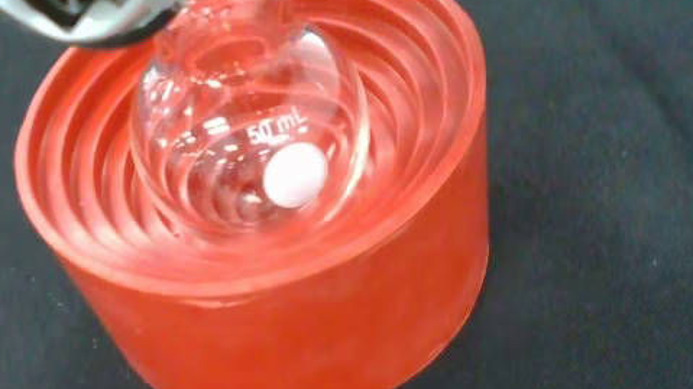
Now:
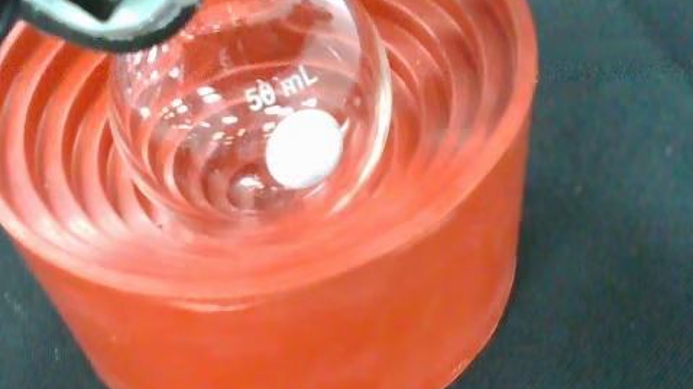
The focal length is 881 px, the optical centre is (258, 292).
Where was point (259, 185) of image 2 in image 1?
[258, 201]
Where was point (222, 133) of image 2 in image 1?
[225, 159]
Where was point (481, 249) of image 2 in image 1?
[445, 244]
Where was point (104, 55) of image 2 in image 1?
[125, 91]
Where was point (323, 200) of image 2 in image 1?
[314, 211]
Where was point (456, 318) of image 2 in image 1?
[429, 303]
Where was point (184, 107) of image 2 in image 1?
[193, 138]
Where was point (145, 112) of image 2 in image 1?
[162, 141]
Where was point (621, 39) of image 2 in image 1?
[587, 55]
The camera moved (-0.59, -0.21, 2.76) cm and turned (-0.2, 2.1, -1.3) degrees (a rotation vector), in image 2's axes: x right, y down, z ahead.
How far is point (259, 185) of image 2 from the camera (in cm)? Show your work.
In image 1: (258, 201)
Lens distortion: small
Corrected for the turn = (258, 201) rotated by (0.2, -2.1, 1.3) degrees = (228, 197)
Disparity in x = 228 - 259 = -31 px
Pixels from centre = 228 - 258 = -30 px
Depth = (focal length · move right - pixels from centre · move ahead) / disparity = (881 · (-0.59) - (-30) · 2.76) / (-31) = (-519.79 - (-82.8)) / (-31) = -436.99 / (-31) = 14.1 cm
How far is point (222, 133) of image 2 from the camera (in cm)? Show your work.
In image 1: (225, 159)
Lens distortion: small
Corrected for the turn = (225, 159) rotated by (0.2, -2.1, 1.3) degrees = (196, 155)
Disparity in x = 196 - 222 = -26 px
Pixels from centre = 196 - 258 = -62 px
Depth = (focal length · move right - pixels from centre · move ahead) / disparity = (881 · (-0.59) - (-62) · 2.76) / (-26) = (-519.79 - (-171.12)) / (-26) = -348.67 / (-26) = 13.4 cm
